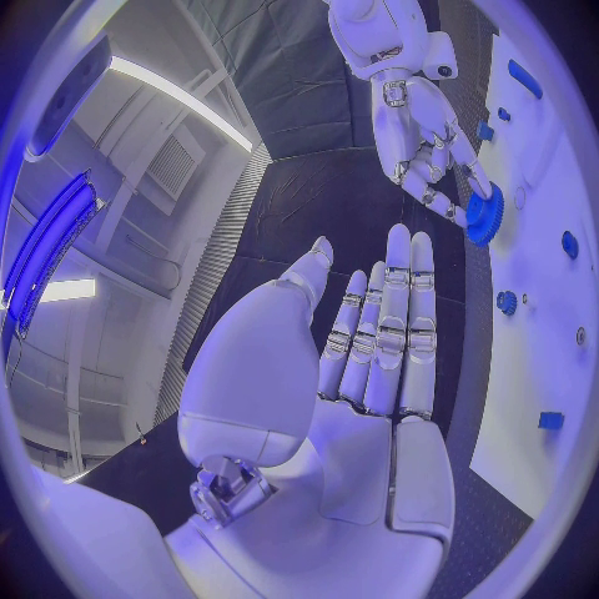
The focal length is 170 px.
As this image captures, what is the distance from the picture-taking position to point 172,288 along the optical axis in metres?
1.35

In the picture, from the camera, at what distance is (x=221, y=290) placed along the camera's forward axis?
1.06m

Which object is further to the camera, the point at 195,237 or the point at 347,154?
the point at 195,237

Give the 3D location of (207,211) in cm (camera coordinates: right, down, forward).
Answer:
(-100.3, -76.1, 152.8)

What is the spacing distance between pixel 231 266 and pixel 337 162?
92.2 cm

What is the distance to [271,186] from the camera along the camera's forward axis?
3.802 feet

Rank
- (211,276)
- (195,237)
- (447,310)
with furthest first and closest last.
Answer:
(195,237) → (211,276) → (447,310)

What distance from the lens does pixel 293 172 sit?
1.10 m

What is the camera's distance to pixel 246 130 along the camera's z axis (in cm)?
190.2

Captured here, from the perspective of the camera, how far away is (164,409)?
108.9 cm

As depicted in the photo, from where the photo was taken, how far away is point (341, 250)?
797 millimetres

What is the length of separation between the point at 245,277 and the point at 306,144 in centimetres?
94.0

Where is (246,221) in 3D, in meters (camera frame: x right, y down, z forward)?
(-0.419, -0.477, 1.166)

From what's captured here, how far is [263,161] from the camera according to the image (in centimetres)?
141.2

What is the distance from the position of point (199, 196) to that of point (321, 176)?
140.6 centimetres

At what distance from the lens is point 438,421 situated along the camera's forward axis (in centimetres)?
44.9

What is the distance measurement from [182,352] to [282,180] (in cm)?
134.3

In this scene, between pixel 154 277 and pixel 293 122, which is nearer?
pixel 293 122

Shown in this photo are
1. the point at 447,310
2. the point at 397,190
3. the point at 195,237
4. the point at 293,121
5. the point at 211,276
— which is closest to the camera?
the point at 447,310

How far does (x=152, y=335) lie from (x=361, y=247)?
1.84 metres

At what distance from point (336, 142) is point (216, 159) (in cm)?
154.0

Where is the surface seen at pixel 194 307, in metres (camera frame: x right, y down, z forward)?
(-0.899, 0.042, 1.229)

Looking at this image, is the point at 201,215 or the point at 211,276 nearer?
the point at 211,276
